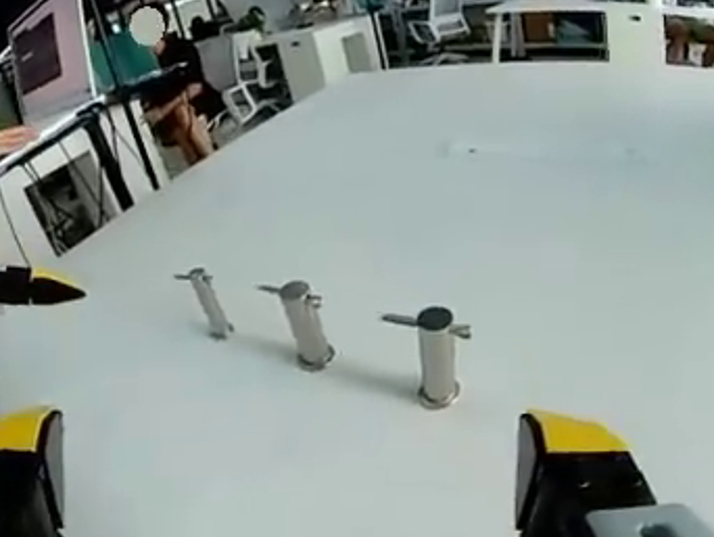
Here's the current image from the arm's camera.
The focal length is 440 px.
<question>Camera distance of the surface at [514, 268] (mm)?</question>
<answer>Approximately 351 mm.</answer>
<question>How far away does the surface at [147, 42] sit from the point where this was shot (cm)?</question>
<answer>Roughly 156.3 cm from the viewpoint.</answer>
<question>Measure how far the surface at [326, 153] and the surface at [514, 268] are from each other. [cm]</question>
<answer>39.6 cm or so.</answer>
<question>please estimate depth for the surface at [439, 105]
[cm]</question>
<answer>That's 76.7 cm.</answer>
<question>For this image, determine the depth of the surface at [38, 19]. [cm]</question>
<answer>About 59.0 cm.</answer>
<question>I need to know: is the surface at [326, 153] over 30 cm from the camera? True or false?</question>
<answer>True.</answer>
